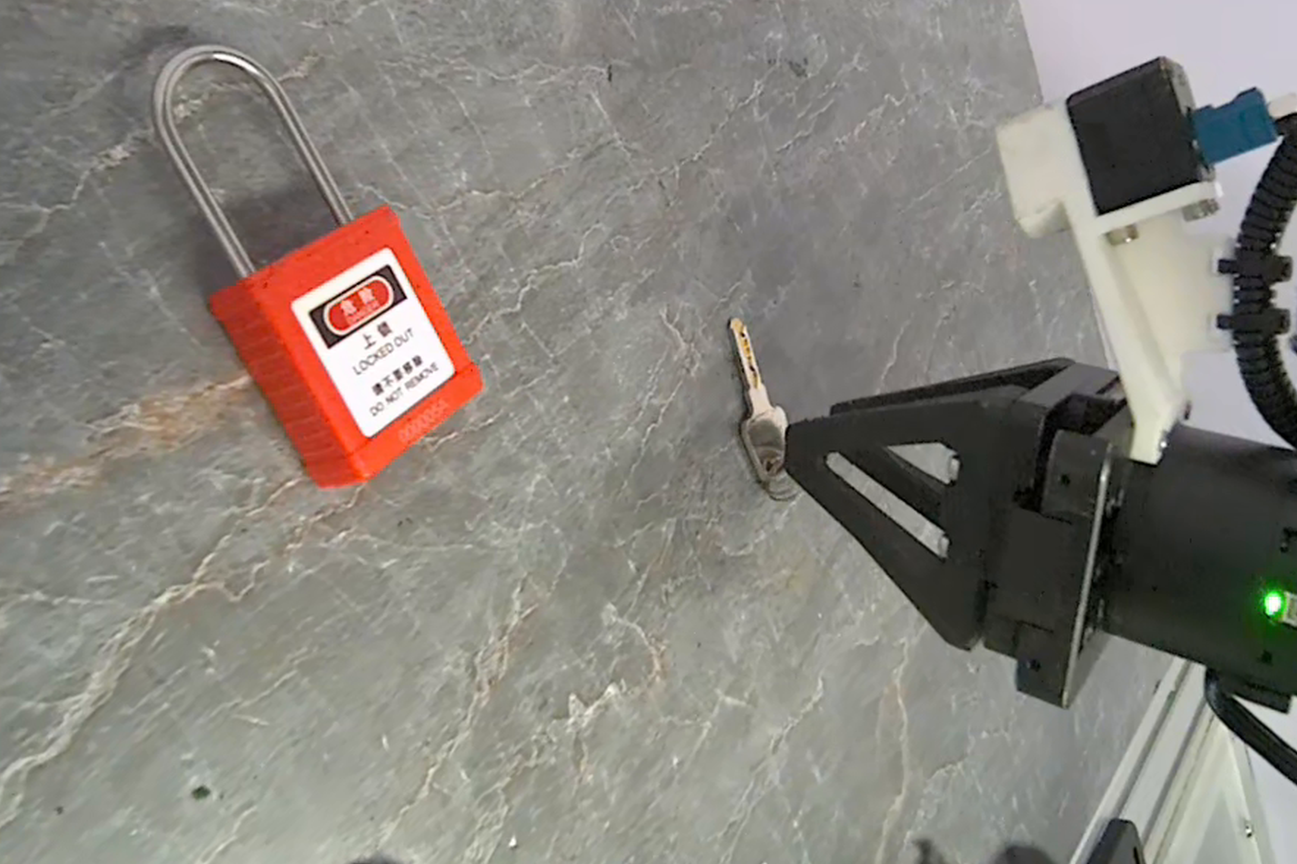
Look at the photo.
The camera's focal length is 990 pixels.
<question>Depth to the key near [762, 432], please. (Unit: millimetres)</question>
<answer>336 millimetres.</answer>
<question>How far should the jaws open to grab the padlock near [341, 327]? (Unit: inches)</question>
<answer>Roughly 1.3 inches.</answer>
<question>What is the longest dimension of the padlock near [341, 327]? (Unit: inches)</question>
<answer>3.7 inches.</answer>
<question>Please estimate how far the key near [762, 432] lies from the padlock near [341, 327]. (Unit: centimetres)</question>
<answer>They're about 16.6 centimetres apart.</answer>
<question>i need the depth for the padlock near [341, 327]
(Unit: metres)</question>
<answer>I'd estimate 0.207 metres.</answer>
